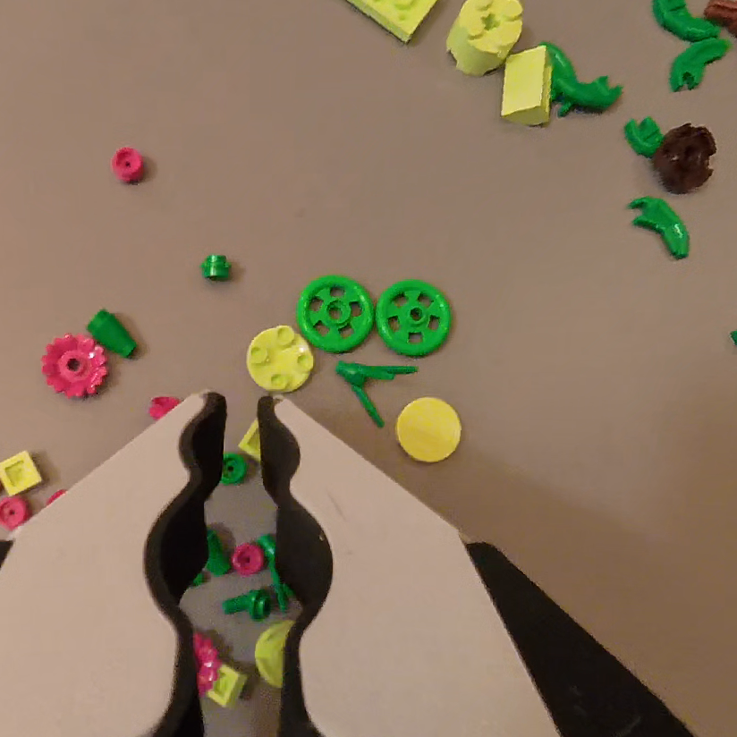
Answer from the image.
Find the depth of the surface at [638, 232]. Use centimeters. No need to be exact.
Roughly 21 cm
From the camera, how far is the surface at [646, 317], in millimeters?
Roughly 205 mm
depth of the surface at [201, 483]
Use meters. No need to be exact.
Roughly 0.11 m
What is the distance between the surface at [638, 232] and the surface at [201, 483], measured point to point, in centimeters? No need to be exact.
Roughly 15 cm
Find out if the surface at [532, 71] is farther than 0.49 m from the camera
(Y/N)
N
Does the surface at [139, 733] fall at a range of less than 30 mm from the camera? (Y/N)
N
